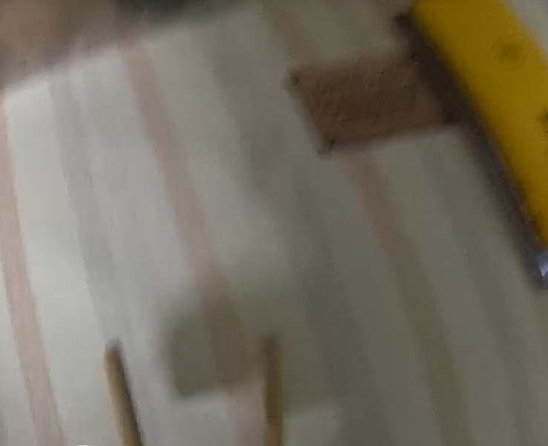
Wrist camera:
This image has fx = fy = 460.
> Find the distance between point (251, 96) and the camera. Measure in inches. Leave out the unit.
8.0
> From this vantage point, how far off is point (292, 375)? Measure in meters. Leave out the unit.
0.158
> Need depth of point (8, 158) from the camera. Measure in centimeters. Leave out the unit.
19.4
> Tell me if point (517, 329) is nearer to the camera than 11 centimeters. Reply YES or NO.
NO
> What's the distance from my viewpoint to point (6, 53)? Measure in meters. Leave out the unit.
0.198
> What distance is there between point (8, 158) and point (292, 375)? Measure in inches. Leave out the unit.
6.5
